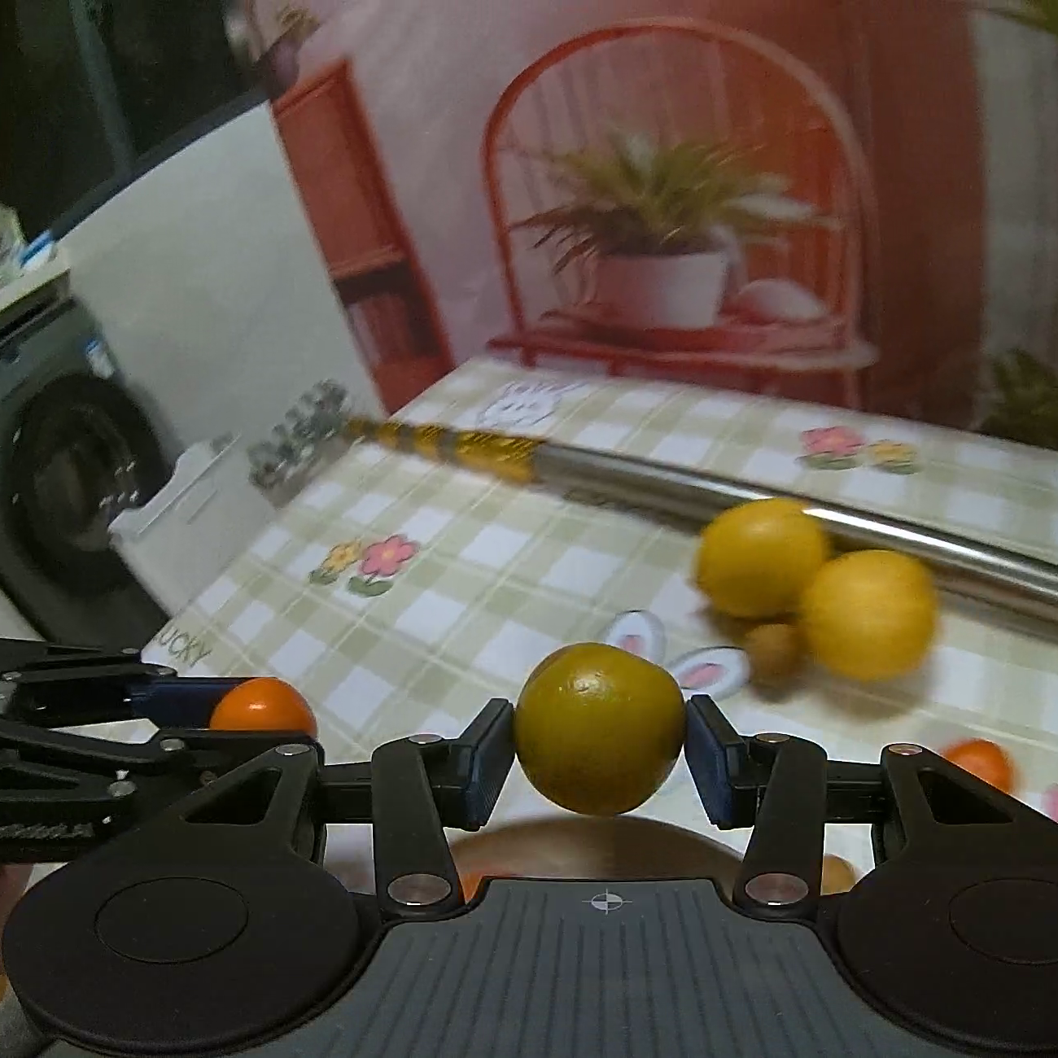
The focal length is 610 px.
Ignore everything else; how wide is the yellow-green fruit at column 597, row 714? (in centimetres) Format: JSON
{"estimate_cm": 3.8}

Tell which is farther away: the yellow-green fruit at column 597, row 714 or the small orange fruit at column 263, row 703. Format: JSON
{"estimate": "small orange fruit"}

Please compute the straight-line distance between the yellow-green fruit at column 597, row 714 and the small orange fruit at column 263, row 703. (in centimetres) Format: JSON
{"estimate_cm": 11.4}

